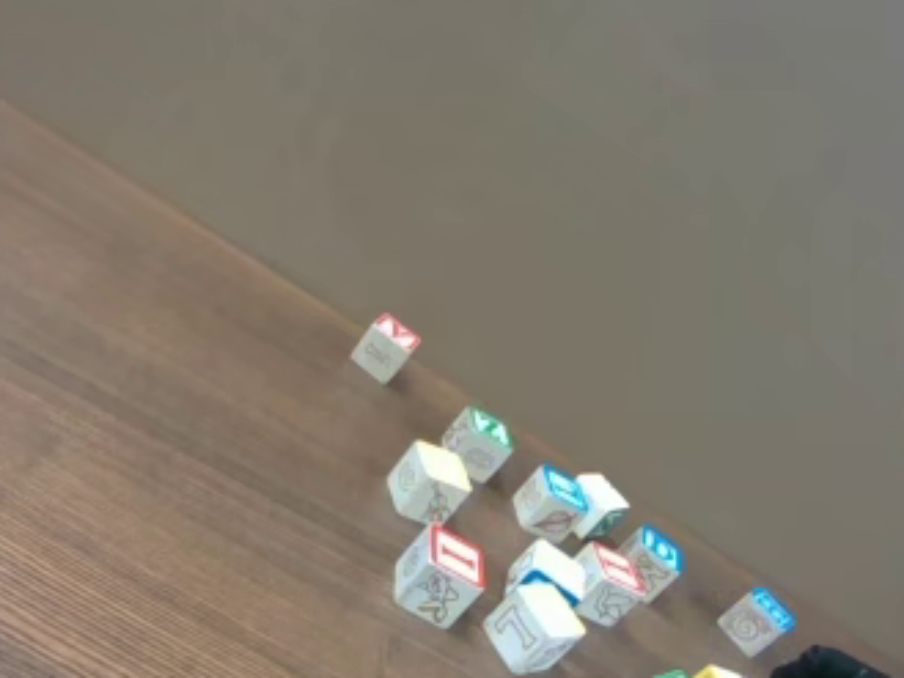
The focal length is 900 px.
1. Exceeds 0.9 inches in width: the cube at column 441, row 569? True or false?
true
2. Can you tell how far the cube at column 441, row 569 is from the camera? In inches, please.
about 15.8 inches
